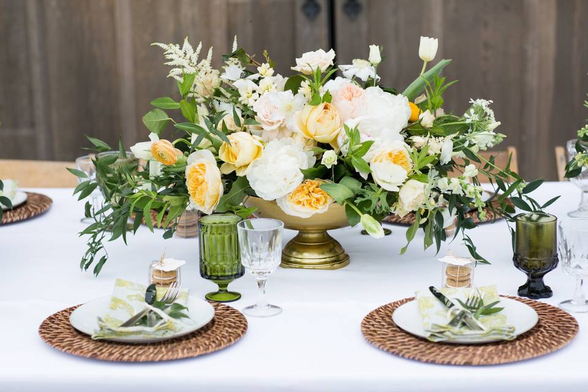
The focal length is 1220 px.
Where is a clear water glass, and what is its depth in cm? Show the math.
Pixel: (260, 258)
Endpoints: (260, 218), (263, 316)
Size in pixels = √((263 - 260)² + (316 - 218)²) = 98 px
Actual size ≈ 15.7 cm
Depth = focal length × actual size / size in pixels = 1220 × 15.7 / 98 = 195.4 cm
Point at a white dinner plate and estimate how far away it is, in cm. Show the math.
Pixel: (509, 310)
Endpoints: (394, 321), (538, 318)
Size in pixels = √((538 - 394)² + (321 - 318)²) = 144 px
Actual size ≈ 22.1 cm
Depth = focal length × actual size / size in pixels = 1220 × 22.1 / 144 = 187.2 cm
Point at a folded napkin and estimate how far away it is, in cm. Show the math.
Pixel: (443, 316)
Endpoints: (419, 310), (513, 327)
Size in pixels = √((513 - 419)² + (327 - 310)²) = 96 px
Actual size ≈ 14.5 cm
Depth = focal length × actual size / size in pixels = 1220 × 14.5 / 96 = 184.3 cm
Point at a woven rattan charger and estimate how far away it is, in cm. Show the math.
Pixel: (471, 354)
Endpoints: (367, 340), (574, 336)
Size in pixels = √((574 - 367)² + (340 - 336)²) = 207 px
Actual size ≈ 30.7 cm
Depth = focal length × actual size / size in pixels = 1220 × 30.7 / 207 = 180.9 cm
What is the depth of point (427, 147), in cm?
208.0
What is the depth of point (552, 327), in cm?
185.7
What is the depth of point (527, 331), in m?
1.840
